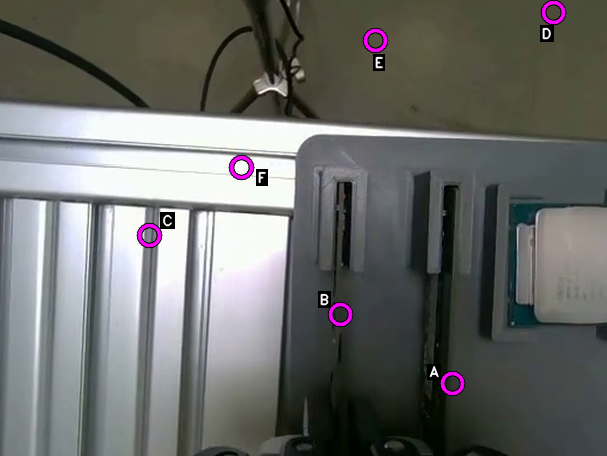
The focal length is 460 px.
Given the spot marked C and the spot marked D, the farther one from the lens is the spot marked D.
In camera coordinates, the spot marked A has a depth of 17.8 centimetres.
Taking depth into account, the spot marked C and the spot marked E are 98.4 centimetres apart.
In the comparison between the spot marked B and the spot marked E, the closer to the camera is the spot marked B.
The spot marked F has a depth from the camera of 18.3 centimetres.
